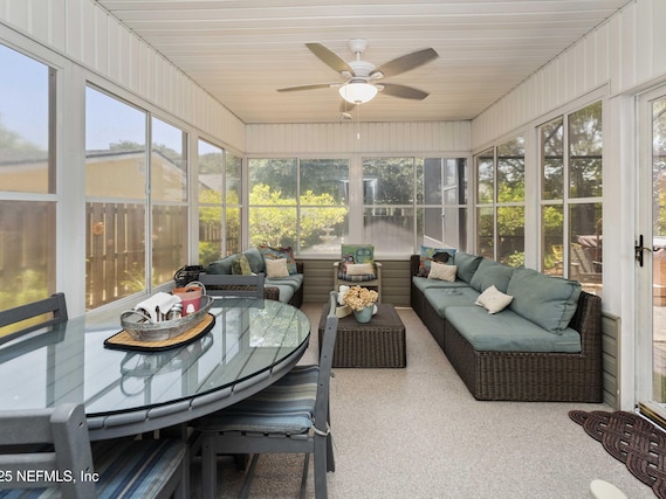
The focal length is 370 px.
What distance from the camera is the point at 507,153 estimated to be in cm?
461

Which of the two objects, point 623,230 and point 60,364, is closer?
point 60,364

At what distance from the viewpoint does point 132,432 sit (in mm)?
1112

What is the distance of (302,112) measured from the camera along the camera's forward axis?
5301mm

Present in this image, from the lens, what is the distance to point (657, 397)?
2.44 metres

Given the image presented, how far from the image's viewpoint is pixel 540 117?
370cm

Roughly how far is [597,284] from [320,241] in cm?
398

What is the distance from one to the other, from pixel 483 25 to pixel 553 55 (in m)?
1.02

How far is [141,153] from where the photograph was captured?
3.29 meters

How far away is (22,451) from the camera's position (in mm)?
1427

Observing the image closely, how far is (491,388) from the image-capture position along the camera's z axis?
271 cm

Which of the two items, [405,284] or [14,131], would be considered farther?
[405,284]

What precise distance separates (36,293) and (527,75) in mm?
4664

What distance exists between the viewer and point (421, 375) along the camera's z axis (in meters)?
3.17

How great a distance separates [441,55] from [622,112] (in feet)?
5.07

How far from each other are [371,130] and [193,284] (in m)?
4.32

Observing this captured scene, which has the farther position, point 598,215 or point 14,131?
point 598,215

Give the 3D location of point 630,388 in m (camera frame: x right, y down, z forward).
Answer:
(2.09, 0.98, 2.52)

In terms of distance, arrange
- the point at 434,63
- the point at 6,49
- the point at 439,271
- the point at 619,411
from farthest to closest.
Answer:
1. the point at 439,271
2. the point at 434,63
3. the point at 619,411
4. the point at 6,49

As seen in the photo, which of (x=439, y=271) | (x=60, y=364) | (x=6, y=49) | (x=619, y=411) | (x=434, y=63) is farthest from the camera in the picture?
(x=439, y=271)

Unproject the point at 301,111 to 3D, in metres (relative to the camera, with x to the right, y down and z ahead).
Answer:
(-0.44, -1.96, 5.24)

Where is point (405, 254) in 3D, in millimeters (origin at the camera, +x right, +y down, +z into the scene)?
(1194, 76, 6009)

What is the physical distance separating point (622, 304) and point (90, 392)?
3.15 m
